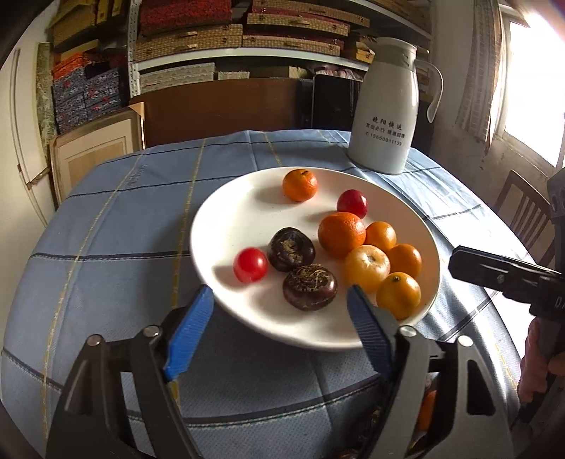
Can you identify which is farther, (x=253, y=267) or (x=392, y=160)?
(x=392, y=160)

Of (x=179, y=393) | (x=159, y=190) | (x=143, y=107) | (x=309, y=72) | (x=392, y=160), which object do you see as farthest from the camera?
(x=309, y=72)

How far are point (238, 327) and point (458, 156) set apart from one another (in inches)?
64.34

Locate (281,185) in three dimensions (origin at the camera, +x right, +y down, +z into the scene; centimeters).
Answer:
(0.2, -6.6, 29.7)

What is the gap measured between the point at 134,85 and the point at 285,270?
3.923 ft

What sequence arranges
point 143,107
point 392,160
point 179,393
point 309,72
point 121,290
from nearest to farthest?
1. point 179,393
2. point 121,290
3. point 392,160
4. point 143,107
5. point 309,72

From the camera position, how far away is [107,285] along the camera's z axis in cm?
17.2

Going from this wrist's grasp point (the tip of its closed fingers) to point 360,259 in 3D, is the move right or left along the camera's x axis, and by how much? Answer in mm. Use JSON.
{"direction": "right", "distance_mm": 65}

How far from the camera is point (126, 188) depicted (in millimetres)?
315

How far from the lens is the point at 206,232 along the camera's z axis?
200 mm

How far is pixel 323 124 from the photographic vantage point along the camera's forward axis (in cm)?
104.0

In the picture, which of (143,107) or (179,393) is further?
(143,107)

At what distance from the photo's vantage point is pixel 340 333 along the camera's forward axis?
0.142m

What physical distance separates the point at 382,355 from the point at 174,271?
19.5 centimetres

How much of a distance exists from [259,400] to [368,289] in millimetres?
118

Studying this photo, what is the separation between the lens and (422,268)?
0.606 ft

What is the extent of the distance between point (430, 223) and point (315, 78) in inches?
38.15

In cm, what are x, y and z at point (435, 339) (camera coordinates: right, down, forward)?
(14.7, 10.0, 14.7)

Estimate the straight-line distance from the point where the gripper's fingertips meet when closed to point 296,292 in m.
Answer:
0.030

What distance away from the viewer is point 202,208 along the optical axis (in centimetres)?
21.3

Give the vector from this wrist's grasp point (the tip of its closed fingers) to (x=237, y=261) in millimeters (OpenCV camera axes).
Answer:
(-34, -12, 41)

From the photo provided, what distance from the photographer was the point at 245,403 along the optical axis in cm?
11.5

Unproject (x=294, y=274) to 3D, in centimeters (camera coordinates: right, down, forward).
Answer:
(1.2, 3.2, 16.6)

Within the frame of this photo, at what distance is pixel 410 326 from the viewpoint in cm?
7.1

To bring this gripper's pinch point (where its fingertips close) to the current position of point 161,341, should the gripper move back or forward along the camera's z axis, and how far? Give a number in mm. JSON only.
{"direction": "back", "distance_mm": 65}

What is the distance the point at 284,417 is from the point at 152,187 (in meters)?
0.364

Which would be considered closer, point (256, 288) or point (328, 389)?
point (328, 389)
